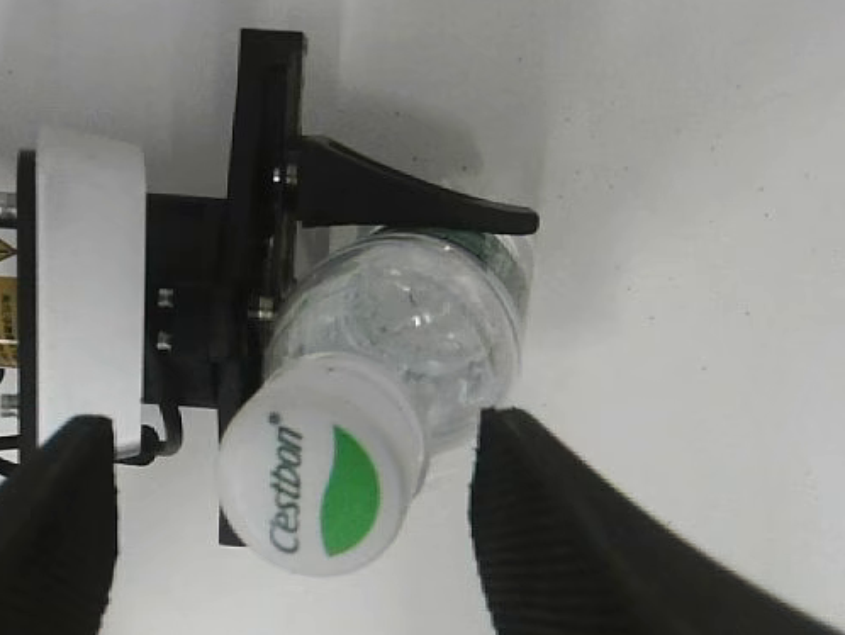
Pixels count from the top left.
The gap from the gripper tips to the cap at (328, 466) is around 2.0 cm.
